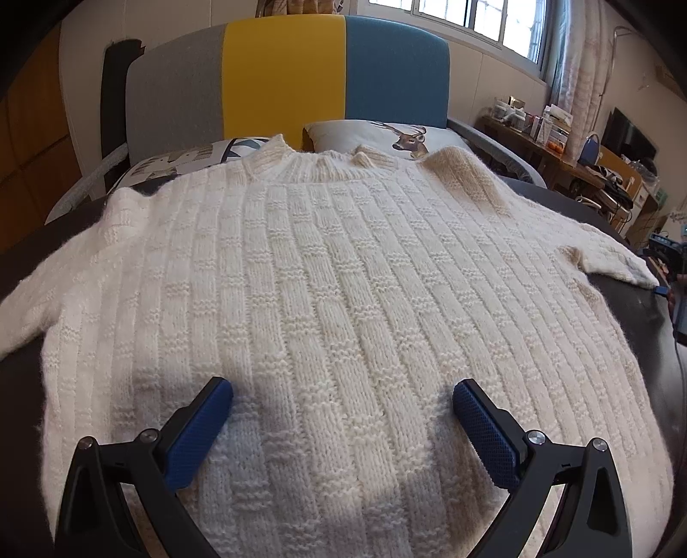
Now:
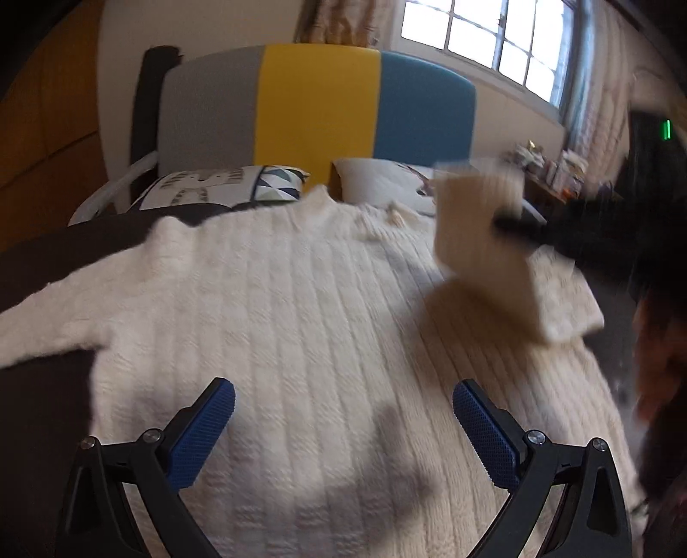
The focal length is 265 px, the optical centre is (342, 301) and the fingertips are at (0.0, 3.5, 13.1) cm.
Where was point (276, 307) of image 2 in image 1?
[222, 253]
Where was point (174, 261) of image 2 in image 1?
[126, 228]
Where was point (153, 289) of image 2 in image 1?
[105, 258]
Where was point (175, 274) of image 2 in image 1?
[127, 240]
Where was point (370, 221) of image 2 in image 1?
[332, 163]
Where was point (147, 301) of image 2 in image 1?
[98, 271]
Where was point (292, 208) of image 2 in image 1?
[248, 160]
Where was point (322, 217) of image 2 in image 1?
[280, 165]
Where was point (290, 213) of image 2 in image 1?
[245, 165]
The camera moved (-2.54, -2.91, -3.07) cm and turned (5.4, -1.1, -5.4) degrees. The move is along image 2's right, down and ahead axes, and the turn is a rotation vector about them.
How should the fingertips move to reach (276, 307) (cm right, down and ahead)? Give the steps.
Match in image 1: (222, 253)
Lens distortion: too large to triangulate
Estimated depth ≈ 20.1 cm
Right of the camera = (x − centre x) × depth / focal length = (276 − 342) × 20.1 / 265 = -5.0 cm
Down from the camera = (y − centre y) × depth / focal length = (307 − 301) × 20.1 / 265 = 0.5 cm
Offset = (right, down, depth) − fingertips = (-5.0, 0.5, 20.1) − (0.0, 3.5, 13.1) = (-5.0, -3.0, 7.0) cm
Would closing now pinch that exact spot? no
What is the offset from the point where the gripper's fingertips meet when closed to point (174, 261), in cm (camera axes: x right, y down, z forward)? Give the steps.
Match in image 1: (126, 228)
Lens distortion: too large to triangulate
Estimated depth ≈ 20.8 cm
Right of the camera ≈ -15.6 cm
Down from the camera ≈ -3.7 cm
Offset = (right, down, depth) − fingertips = (-15.6, -3.7, 20.8) − (0.0, 3.5, 13.1) = (-15.6, -7.2, 7.7) cm
Would closing now pinch that exact spot? no
